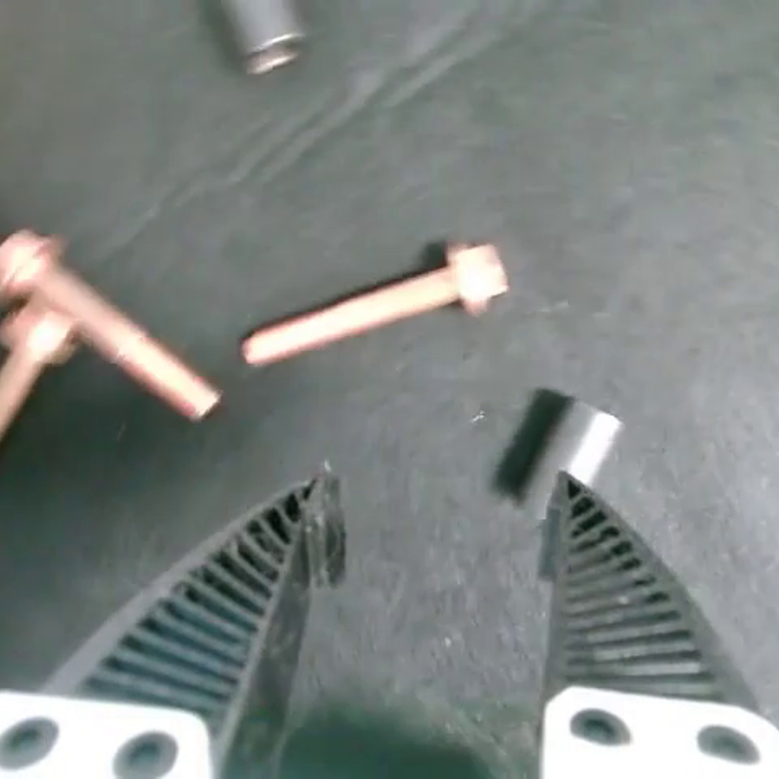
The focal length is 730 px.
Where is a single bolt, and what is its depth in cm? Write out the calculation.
Position in the image: (377, 309)
Edge pixels: (260, 328), (503, 269)
Span in the image = sqrt((503 - 260)^2 + (328 - 269)^2) = 250 px
Physical span: about 7.4 cm
Distance from the camera = focal length * physical span / span in the image = 730 * 7.4 / 250 = 21.6 cm
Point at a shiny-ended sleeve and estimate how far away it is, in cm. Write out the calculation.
Position in the image: (552, 442)
Edge pixels: (530, 503), (582, 403)
Span in the image = sqrt((582 - 530)^2 + (503 - 403)^2) = 113 px
Physical span: about 3.1 cm
Distance from the camera = focal length * physical span / span in the image = 730 * 3.1 / 113 = 20.0 cm
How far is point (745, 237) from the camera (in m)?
0.20
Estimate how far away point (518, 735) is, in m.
0.22
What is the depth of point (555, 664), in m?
0.09
